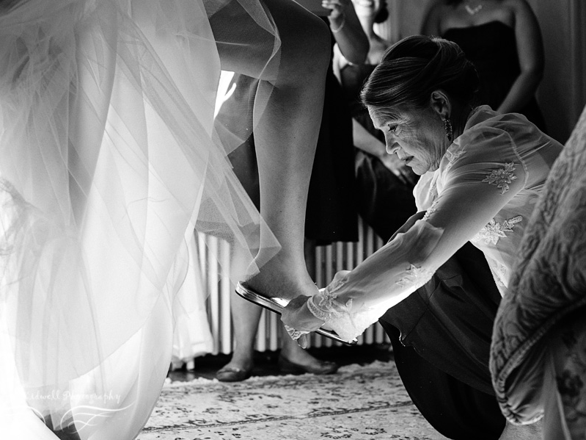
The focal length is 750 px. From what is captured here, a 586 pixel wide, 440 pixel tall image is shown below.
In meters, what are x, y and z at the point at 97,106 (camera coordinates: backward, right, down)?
(-1.02, -0.26, -0.15)

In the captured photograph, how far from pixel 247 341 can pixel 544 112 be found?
1.54 metres

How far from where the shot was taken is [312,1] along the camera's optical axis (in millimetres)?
1554

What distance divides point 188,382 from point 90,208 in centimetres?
129

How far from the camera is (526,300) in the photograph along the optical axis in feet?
1.96

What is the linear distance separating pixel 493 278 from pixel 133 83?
2.36ft

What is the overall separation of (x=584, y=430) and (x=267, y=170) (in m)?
0.81

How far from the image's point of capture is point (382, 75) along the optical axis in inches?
47.0

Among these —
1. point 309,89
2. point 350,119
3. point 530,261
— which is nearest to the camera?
point 530,261

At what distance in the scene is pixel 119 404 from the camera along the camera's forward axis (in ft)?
3.63

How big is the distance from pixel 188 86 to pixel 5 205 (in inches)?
11.9

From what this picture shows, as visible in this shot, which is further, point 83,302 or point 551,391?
point 83,302

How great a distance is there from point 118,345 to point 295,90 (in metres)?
0.51

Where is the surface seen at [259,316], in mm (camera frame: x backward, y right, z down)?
(-2341, -105, 298)

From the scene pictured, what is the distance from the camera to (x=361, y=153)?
2612 millimetres

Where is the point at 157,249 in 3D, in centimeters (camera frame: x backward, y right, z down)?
(-103, -18, 4)

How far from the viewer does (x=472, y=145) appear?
3.62 feet

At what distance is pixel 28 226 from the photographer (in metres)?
0.99

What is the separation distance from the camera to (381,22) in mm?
2870

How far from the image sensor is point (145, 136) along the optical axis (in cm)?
103

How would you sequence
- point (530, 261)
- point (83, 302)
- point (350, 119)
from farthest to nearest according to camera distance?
point (350, 119) → point (83, 302) → point (530, 261)

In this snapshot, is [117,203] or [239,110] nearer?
[117,203]

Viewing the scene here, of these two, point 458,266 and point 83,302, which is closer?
point 83,302
